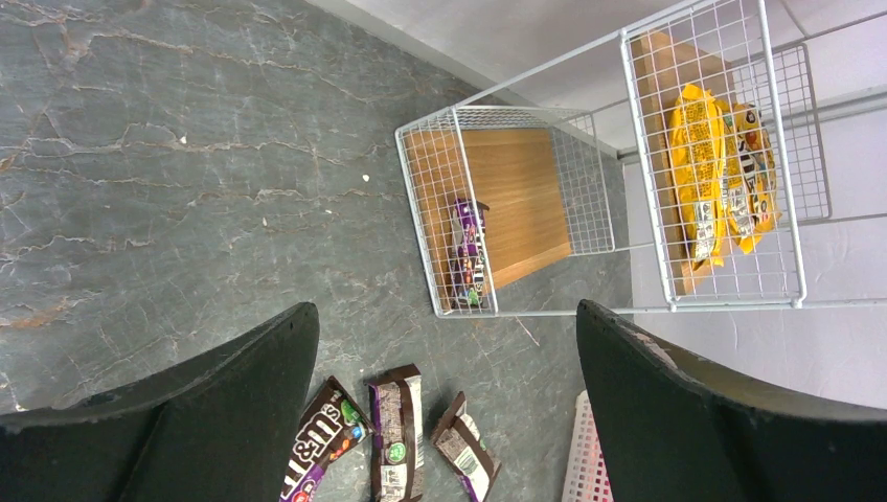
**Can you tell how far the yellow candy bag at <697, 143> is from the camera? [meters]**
0.290

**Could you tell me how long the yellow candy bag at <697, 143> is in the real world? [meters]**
0.118

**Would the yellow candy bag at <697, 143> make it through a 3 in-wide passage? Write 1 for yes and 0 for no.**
1

